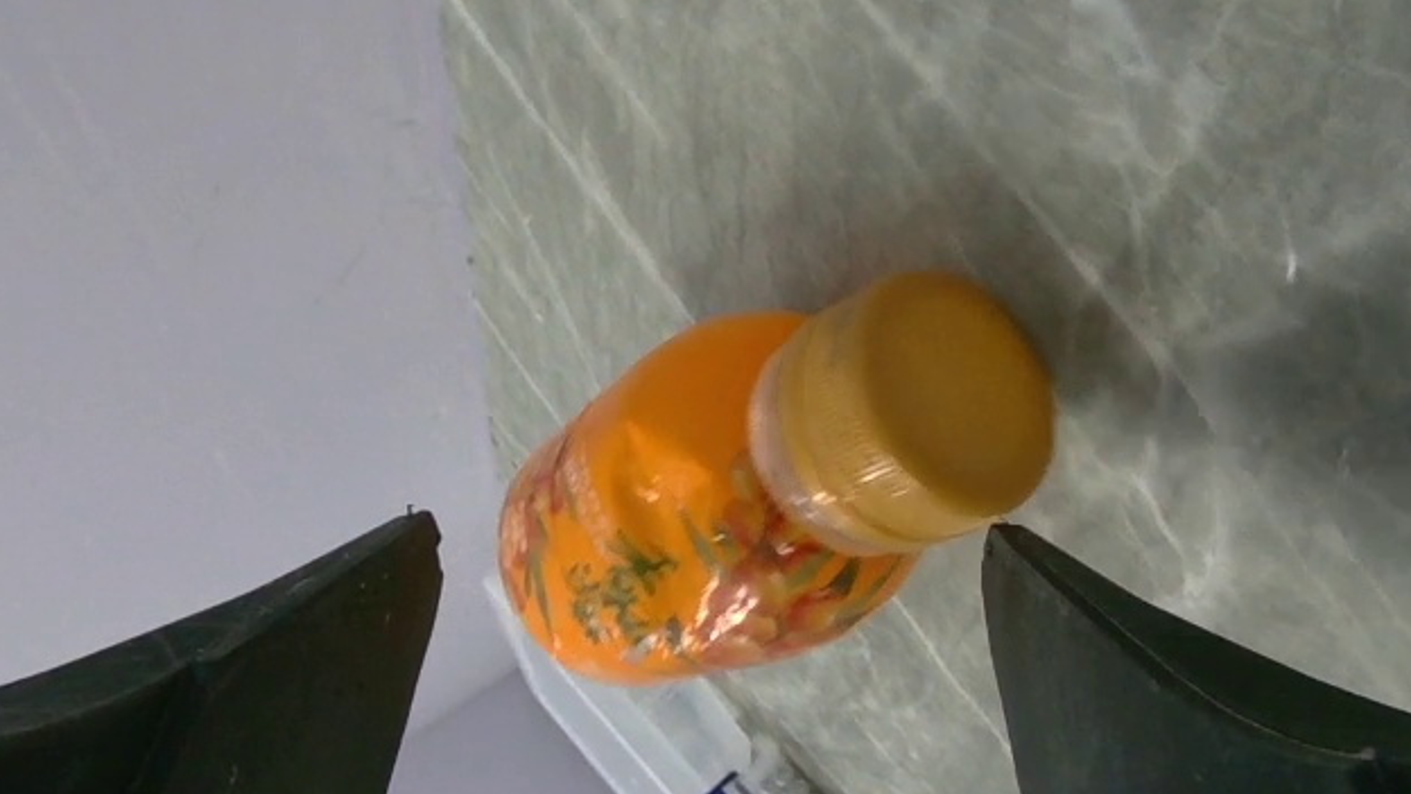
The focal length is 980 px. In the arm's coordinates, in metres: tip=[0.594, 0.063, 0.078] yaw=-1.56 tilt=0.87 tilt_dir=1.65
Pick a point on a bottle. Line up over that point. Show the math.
Bottle: at (803, 444)
Spot straight below the gripper: (754, 501)
Gap right in the picture ~ 0.004 m
Gap up in the picture ~ 0.015 m
Picture right, in the arm's axes = (cos(yaw), sin(yaw)) = (cos(-1.56), sin(-1.56)) = (0.011, -1.000)
Picture up, in the arm's axes = (-sin(yaw), cos(yaw)) = (1.000, 0.011)
Move = gap right * picture right + gap up * picture up = 0.004 * (0.011, -1.000) + 0.015 * (1.000, 0.011) = (0.015, -0.004) m
Target = tip + move = (0.594, 0.063) + (0.015, -0.004) = (0.609, 0.059) m
Distance to move = sqrt(0.015**2 + (-0.004)**2) = 0.016 m
Lined up before moving (within 0.02 m)? 0.016 < 0.02, so yes
